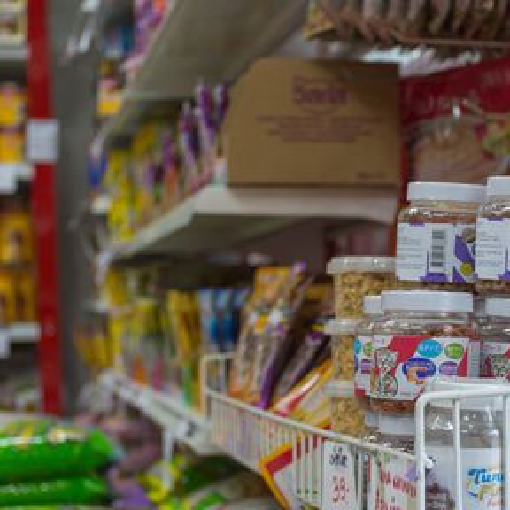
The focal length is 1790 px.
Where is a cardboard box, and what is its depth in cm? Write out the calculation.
Location: (314, 124)
Opposite edges: (224, 128), (399, 123)
Apparent size = sqrt((399 - 224)**2 + (128 - 123)**2) = 175 px
True size ~ 21.4 cm
Depth = focal length * true size / apparent size = 1790 * 21.4 / 175 = 218.9 cm
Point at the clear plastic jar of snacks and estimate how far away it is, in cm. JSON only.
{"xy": [475, 479], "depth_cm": 128.3}
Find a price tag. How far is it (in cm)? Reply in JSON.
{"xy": [340, 487], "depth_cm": 151.5}
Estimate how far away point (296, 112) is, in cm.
217.5
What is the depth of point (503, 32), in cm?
207.3
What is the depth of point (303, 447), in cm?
166.3
